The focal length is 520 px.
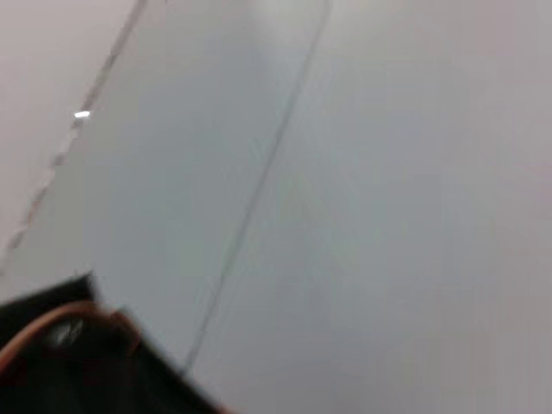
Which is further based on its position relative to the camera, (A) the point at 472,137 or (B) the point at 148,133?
(B) the point at 148,133

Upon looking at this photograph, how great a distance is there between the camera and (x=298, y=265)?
24.37 inches

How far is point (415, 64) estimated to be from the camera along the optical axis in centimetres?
61.9

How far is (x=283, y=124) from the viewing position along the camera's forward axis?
2.394 feet

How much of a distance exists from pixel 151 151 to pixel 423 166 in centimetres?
46.7

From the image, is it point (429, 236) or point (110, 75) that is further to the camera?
point (110, 75)

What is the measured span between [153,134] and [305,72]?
0.28 m

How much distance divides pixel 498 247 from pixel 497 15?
10.55 inches

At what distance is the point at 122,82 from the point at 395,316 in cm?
67.5

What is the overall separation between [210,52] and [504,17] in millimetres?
469

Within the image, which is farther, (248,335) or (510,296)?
(248,335)

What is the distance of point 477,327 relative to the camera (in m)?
0.47

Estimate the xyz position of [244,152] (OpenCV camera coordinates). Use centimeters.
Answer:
(-5.4, -8.1, 75.2)

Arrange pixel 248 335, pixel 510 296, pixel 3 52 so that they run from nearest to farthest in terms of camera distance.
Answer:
pixel 510 296, pixel 248 335, pixel 3 52

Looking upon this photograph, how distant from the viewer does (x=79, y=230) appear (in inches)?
33.72

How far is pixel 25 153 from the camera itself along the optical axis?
87.7 centimetres

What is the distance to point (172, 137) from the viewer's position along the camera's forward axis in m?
0.84

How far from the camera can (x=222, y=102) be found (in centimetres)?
81.1

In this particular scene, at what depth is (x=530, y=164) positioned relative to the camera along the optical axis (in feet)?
1.61

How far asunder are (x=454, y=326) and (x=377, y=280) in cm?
9.4

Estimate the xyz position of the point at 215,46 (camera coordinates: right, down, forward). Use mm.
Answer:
(-110, -268, 866)

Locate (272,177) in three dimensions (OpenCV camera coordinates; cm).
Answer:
(-1.2, -4.1, 69.5)

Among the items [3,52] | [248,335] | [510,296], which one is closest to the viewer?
[510,296]
